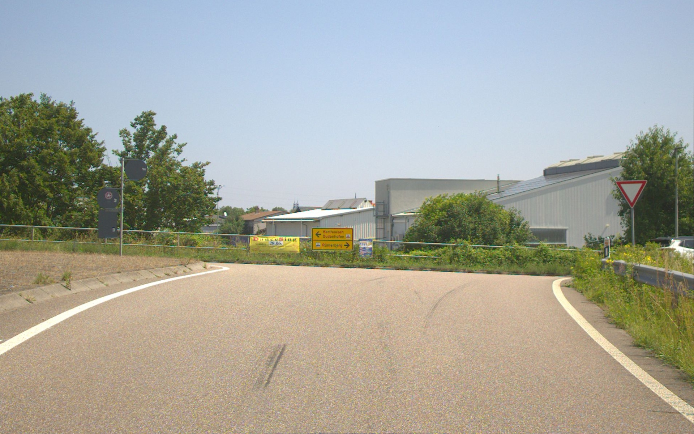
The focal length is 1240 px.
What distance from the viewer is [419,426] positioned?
8304mm

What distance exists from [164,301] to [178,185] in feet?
126

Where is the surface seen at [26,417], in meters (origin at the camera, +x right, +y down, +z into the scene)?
(-2.12, 1.35, 8.23)

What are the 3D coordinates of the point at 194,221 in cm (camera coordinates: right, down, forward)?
(-685, 41, 5652)

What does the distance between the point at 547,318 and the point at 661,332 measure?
351 centimetres

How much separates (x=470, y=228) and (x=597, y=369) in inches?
2130

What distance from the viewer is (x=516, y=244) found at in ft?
182

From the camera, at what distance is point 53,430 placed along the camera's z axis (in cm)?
786

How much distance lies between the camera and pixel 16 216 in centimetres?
5550

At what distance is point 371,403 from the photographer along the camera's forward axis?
357 inches

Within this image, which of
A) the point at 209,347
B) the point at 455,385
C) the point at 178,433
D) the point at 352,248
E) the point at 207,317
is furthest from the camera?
the point at 352,248

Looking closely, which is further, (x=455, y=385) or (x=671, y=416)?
(x=455, y=385)

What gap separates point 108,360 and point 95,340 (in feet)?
4.51

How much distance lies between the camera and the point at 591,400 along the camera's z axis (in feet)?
31.7

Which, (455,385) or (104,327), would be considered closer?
(455,385)

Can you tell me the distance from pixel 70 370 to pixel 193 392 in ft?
4.86

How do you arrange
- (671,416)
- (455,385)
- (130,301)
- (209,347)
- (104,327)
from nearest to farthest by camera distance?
(671,416)
(455,385)
(209,347)
(104,327)
(130,301)

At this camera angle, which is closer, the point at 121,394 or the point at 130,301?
the point at 121,394

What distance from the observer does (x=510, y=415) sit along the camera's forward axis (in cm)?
878

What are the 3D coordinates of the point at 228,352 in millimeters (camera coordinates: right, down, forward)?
(-1083, 1293, 11582)

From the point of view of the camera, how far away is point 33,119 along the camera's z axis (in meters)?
55.7

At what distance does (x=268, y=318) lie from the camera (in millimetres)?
14883

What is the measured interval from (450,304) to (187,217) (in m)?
39.3
